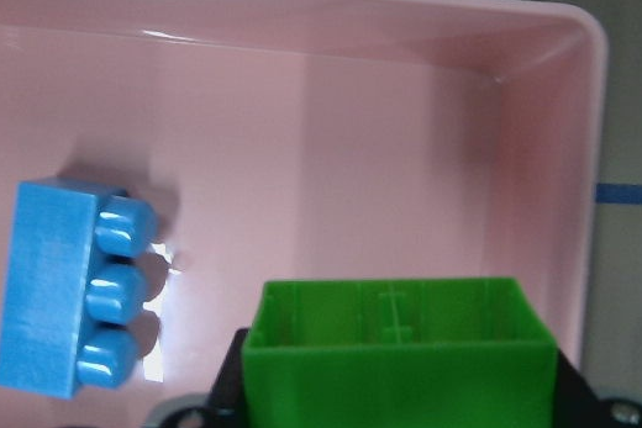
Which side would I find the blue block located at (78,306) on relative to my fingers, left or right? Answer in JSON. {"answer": "left"}
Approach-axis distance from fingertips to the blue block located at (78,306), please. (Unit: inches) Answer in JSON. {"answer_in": 4.1}
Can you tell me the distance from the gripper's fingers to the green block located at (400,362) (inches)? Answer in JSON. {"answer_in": 1.7}
